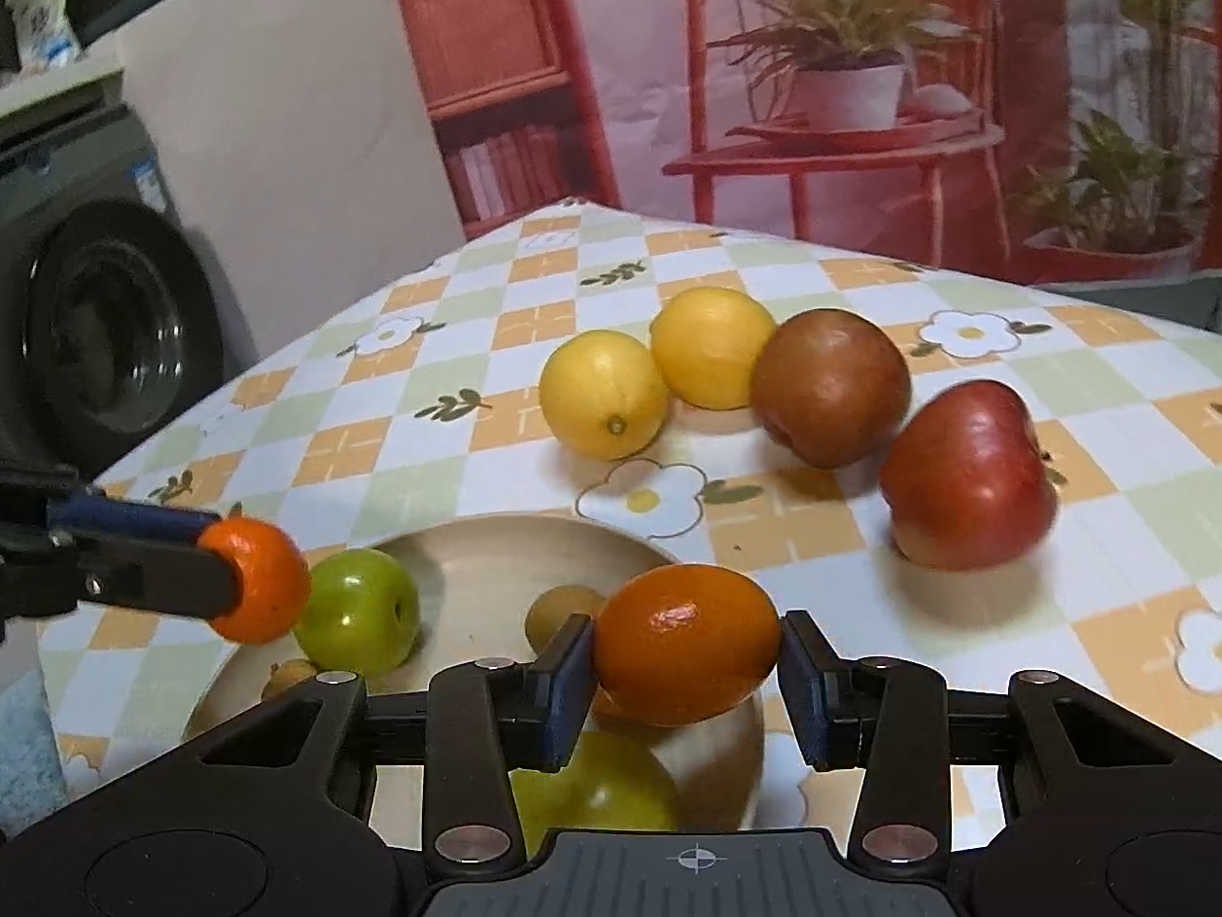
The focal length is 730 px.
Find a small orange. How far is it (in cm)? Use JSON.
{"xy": [685, 639], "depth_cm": 13.3}
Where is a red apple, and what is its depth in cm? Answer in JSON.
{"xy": [966, 489], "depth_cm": 21.1}
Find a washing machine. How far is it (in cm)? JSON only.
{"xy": [81, 318], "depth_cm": 96.5}
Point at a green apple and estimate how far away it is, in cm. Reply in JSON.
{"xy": [362, 613], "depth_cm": 22.2}
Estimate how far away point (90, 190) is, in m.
0.84
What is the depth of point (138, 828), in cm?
4.6
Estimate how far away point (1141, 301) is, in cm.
100.4
